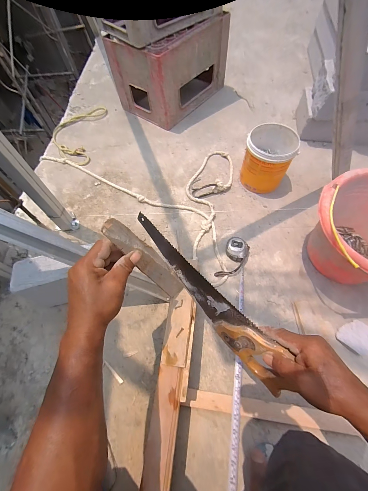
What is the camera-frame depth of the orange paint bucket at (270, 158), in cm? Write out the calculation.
Opposite edges: (267, 122), (267, 193)
Actual size parallel to the image plane ≈ 23.9 cm
Apparent size = 193 - 122 = 71 px
Focal length ≈ 220 px
Depth = focal length × actual size / apparent size = 220 × 23.9 / 71 = 74.1 cm
